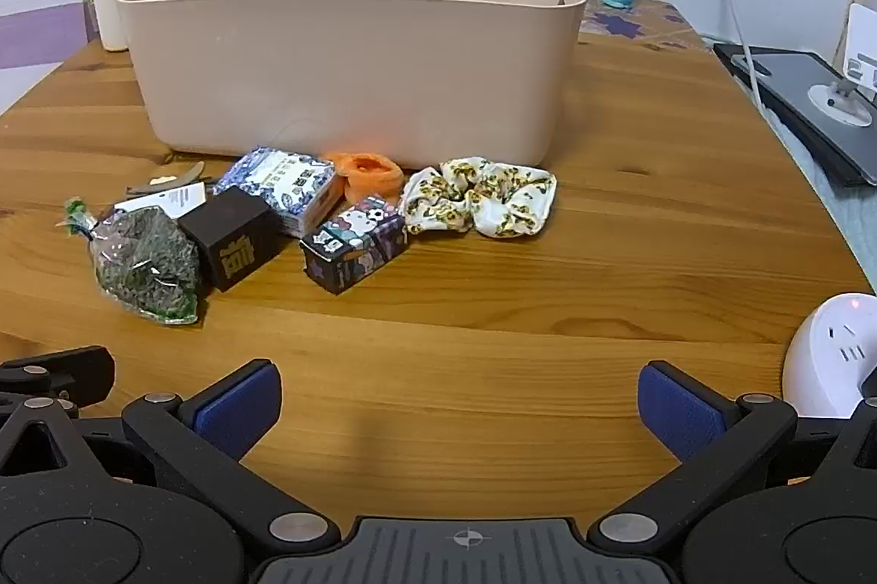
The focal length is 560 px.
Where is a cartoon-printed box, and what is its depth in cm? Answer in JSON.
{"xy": [359, 250], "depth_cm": 26.5}
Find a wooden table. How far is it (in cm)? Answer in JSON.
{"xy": [621, 250], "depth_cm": 30.8}
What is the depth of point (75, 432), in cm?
6.8
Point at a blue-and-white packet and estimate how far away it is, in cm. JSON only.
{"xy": [284, 179], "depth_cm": 29.7}
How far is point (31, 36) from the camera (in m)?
0.647
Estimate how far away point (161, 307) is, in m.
0.239
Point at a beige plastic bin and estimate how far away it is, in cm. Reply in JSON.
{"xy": [352, 63], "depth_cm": 28.5}
